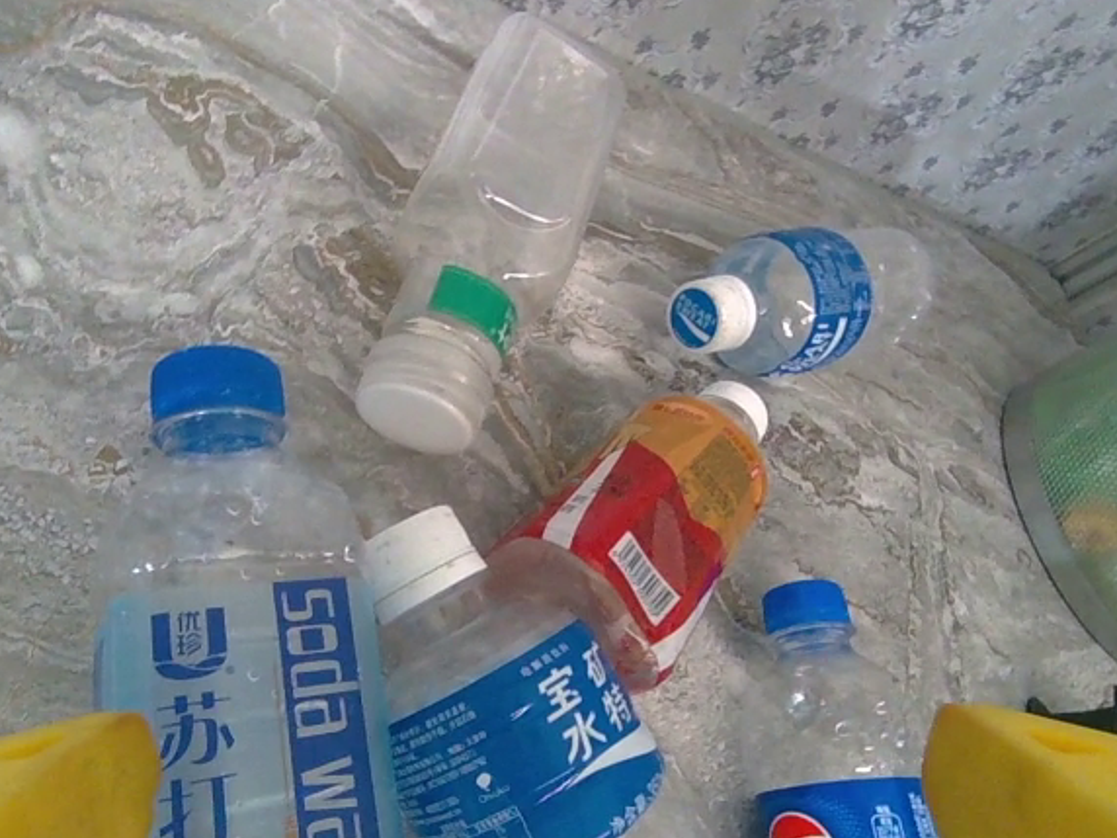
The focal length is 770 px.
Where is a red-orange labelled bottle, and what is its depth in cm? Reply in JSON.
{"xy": [659, 512], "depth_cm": 22.1}
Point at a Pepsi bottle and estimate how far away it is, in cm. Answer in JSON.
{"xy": [852, 825], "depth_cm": 22.7}
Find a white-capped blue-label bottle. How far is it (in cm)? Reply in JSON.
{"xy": [520, 747], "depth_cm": 16.9}
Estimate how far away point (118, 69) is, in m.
0.255
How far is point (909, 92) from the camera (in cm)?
50.7
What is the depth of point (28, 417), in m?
0.199
